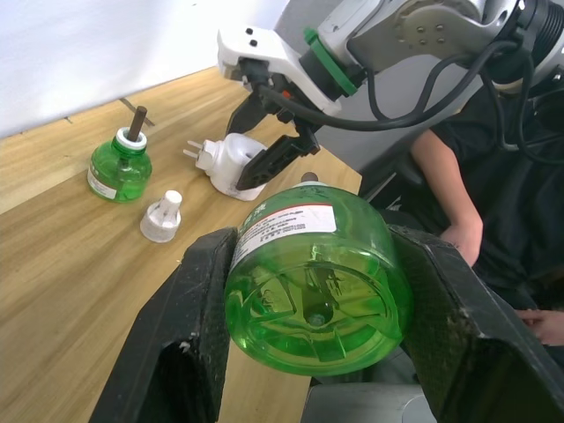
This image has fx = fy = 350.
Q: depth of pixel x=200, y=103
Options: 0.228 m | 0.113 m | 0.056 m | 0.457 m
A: 0.457 m
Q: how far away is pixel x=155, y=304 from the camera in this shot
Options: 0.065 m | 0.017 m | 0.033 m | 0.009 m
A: 0.065 m
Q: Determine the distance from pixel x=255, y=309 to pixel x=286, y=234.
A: 0.019 m
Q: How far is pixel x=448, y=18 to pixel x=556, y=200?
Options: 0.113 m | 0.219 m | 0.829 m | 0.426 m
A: 0.829 m
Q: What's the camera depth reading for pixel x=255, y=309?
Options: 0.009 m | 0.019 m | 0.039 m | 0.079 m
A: 0.079 m
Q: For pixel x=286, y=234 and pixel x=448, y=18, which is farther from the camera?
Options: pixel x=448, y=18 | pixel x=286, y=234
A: pixel x=448, y=18
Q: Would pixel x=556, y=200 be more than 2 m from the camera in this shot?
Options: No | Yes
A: No
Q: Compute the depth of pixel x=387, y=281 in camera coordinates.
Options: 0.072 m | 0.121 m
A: 0.072 m
